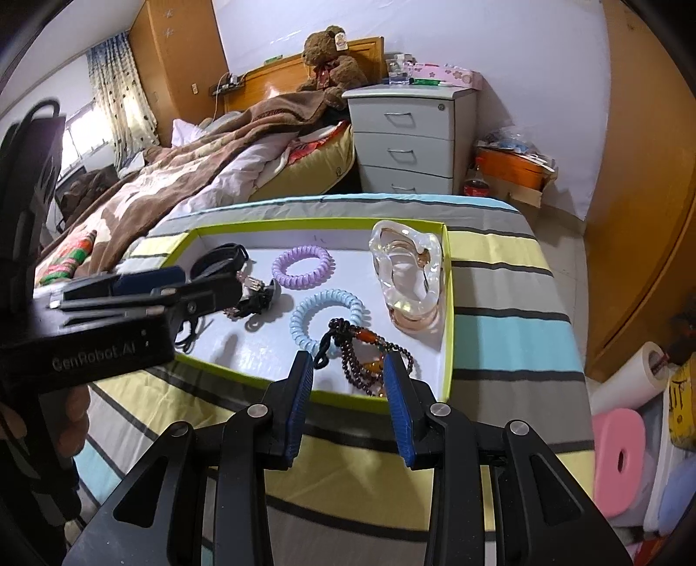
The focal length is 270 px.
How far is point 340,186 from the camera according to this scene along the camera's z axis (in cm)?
106.8

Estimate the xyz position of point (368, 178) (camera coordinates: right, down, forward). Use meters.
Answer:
(0.089, -0.460, 1.010)

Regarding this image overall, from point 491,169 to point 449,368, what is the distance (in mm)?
1047

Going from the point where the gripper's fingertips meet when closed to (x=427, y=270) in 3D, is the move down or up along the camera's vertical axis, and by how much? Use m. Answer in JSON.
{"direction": "up", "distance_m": 0.051}

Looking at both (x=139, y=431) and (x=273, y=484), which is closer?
(x=273, y=484)

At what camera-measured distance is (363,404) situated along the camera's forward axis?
0.133m

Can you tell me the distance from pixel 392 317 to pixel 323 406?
0.073 meters

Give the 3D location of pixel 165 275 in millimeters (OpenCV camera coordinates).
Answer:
(-132, -12, 164)

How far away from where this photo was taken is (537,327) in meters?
0.163

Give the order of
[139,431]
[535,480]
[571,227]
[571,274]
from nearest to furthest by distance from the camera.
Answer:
[535,480]
[139,431]
[571,274]
[571,227]

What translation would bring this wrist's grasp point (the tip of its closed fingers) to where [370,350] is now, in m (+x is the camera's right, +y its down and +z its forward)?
(0.015, 0.001, 0.041)

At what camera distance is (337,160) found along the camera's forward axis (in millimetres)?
914

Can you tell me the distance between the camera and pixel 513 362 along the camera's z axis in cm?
15.0

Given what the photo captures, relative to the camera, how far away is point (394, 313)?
0.168 meters

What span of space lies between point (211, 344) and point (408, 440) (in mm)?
181

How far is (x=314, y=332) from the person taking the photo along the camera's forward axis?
19.3cm

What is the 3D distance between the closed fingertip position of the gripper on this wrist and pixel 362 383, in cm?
3.1

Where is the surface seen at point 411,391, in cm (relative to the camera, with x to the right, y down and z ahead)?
(2.3, 3.5, 8.9)

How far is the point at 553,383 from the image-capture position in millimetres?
131

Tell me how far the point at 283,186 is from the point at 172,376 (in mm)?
743

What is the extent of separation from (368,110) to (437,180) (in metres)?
0.348

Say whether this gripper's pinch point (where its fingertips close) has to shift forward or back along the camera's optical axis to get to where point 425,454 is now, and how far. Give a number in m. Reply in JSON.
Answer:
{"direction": "back", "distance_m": 0.065}

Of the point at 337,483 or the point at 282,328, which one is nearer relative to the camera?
the point at 337,483

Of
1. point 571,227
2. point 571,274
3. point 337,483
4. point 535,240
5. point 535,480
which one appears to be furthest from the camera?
point 571,227

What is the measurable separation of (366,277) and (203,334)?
148 mm

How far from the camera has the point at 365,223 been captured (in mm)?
229
